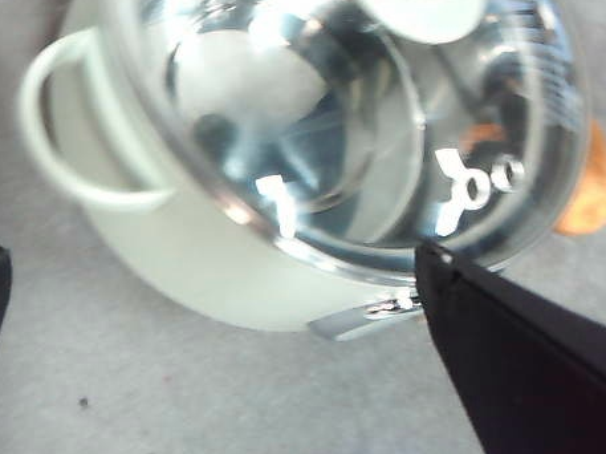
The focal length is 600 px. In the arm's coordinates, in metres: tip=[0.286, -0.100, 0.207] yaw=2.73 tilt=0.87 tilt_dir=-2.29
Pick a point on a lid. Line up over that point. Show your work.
Lid: at (338, 33)
Spot straight below the gripper: (81, 365)
Gap right in the picture ≈ 0.140 m
Gap up in the picture ≈ 0.203 m
Picture right, in the arm's axes = (cos(yaw), sin(yaw)) = (cos(2.73), sin(2.73)) = (-0.916, 0.400)
Picture up, in the arm's axes = (-sin(yaw), cos(yaw)) = (-0.400, -0.916)
Move = gap right × picture right + gap up × picture up = 0.140 × (-0.916, 0.400) + 0.203 × (-0.400, -0.916) = (-0.209, -0.130) m
New position = tip + move = (0.286, -0.100) + (-0.209, -0.130) = (0.077, -0.230) m
Distance to move = √((-0.209)² + (-0.130)²) = 0.246 m
Lined up before moving (within 0.02 m)? 0.246 ≥ 0.02, so no
